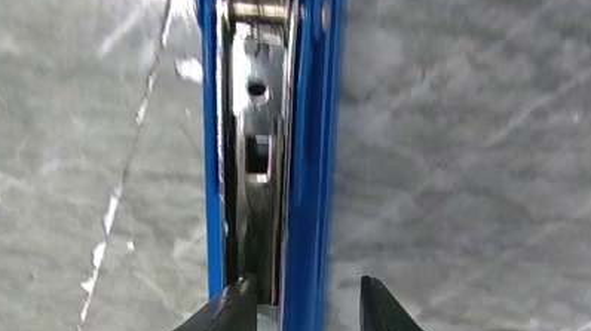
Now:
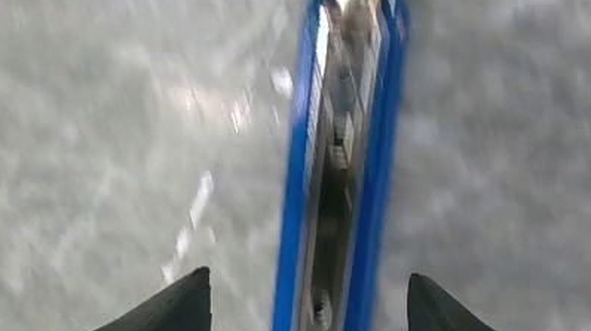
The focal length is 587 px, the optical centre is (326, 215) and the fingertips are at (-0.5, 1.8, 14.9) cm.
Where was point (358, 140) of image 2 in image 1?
[282, 158]
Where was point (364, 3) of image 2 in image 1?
out of view
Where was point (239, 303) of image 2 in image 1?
[175, 316]
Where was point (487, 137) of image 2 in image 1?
[452, 130]
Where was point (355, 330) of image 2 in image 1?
out of view
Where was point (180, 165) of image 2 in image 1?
[80, 171]
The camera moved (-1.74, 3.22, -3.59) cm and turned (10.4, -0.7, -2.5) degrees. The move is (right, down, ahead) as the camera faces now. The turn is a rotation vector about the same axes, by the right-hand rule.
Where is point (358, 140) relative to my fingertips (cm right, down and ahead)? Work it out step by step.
In image 1: (282, 158)
Lens distortion: small
Without the rotation = (282, 158) rotated by (-10.4, 0.7, 2.5) degrees = (289, 263)
Disparity in y = 263 - 140 = 123 px
Pixels from centre = 263 - 215 = 48 px
Depth = (focal length * move down - pixels from centre * move ahead) / disparity = (587 * 3.22 - 48 * (-3.59)) / 123 = (1890.14 - (-172.32)) / 123 = 2062.46 / 123 = 16.8 cm
Right of the camera = (x - centre x) * depth / focal length = (358 - 326) * 16.8 / 587 = 0.9 cm
Down from the camera = (y - centre y) * depth / focal length = (140 - 215) * 16.8 / 587 = -2.1 cm
Offset = (right, down, depth) - fingertips = (0.9, -2.1, 16.8) - (-0.5, 1.8, 14.9) = (1.4, -3.9, 1.9) cm
Between the fingers? no
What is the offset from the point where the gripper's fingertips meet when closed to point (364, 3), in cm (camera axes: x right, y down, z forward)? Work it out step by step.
In image 1: out of view, so can't triangulate
Depth: about 15.4 cm
Right of the camera = (x - centre x) * depth / focal length = (364 - 326) * 15.4 / 587 = 1.0 cm
Down from the camera = (y - centre y) * depth / focal length = (3 - 215) * 15.4 / 587 = -5.6 cm
Offset = (right, down, depth) - fingertips = (1.0, -5.6, 15.4) - (-0.5, 1.8, 14.9) = (1.5, -7.4, 0.5) cm
Between the fingers? no
